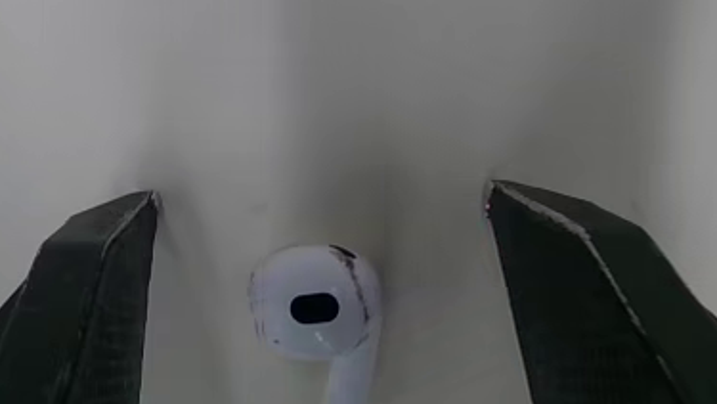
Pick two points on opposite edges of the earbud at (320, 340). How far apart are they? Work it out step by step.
Physical size ≈ 1.6 cm
Edges: (263, 344), (378, 337)
Apparent size = √((378 − 263)² + (344 − 337)²) = 115 px
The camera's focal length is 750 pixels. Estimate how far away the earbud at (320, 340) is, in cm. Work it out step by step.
Distance = focal length × physical size / apparent size = 750 × 1.6 / 115 = 10.4 cm
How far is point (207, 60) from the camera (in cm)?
9.8
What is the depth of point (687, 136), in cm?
9.8
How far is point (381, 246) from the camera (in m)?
0.10
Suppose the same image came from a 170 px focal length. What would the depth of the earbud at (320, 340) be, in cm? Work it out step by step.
Distance = focal length × physical size / apparent size = 170 × 1.6 / 115 = 2.4 cm
